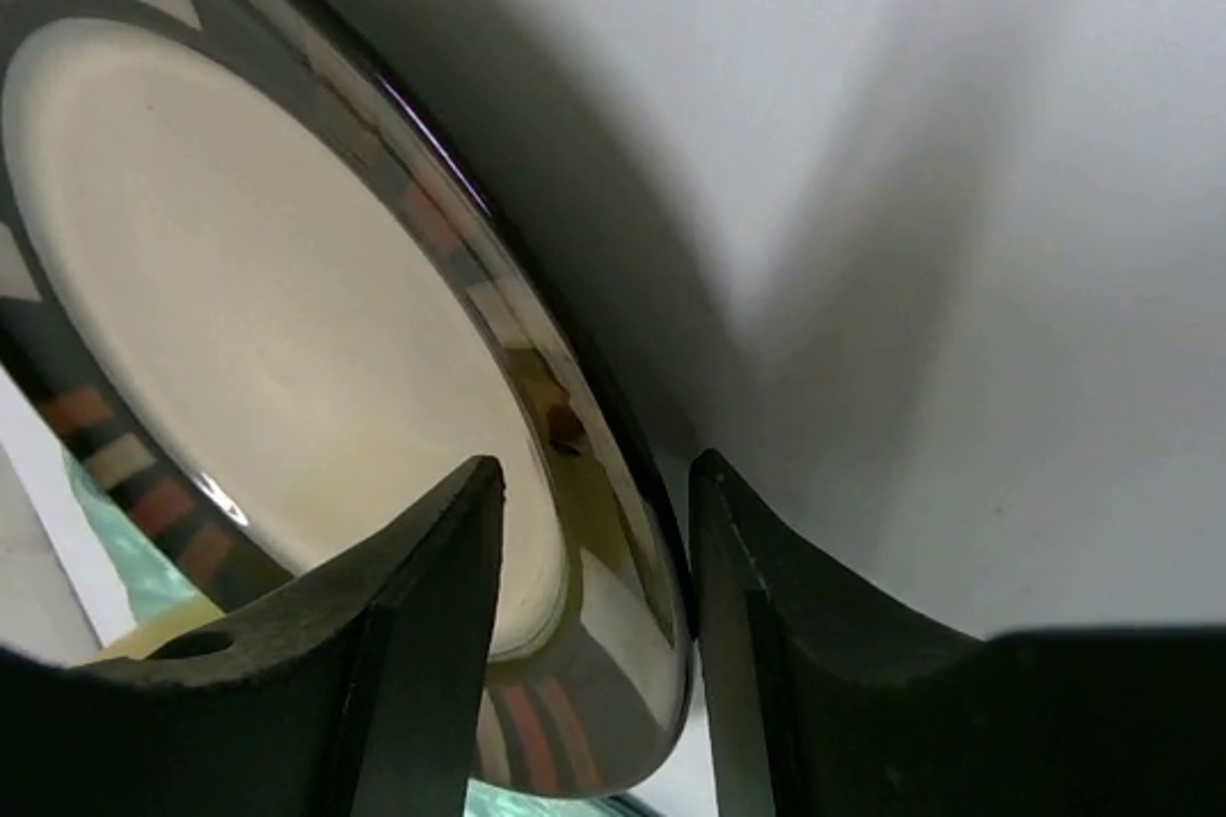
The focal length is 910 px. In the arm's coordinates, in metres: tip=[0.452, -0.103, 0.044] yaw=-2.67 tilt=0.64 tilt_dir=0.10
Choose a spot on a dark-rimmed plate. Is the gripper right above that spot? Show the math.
Dark-rimmed plate: pixel (236, 305)
Going straight down, the gripper lands at: (594, 471)
Offset right in the picture ≈ -0.094 m
Offset up in the picture ≈ -0.002 m
Picture right, in the arm's axes = (cos(yaw), sin(yaw)) = (cos(-2.67), sin(-2.67)) = (-0.891, -0.454)
Picture up, in the arm's axes = (-sin(yaw), cos(yaw)) = (0.454, -0.891)
Move = offset right × picture right + offset up × picture up = -0.094 × (-0.891, -0.454) + (-0.002) × (0.454, -0.891) = (0.083, 0.044) m
New position = tip + move = (0.452, -0.103) + (0.083, 0.044) = (0.535, -0.059) m
Distance to move = √(0.083² + 0.044²) = 0.094 m
Lined up (within 0.02 m)? 0.094 ≥ 0.02, so no
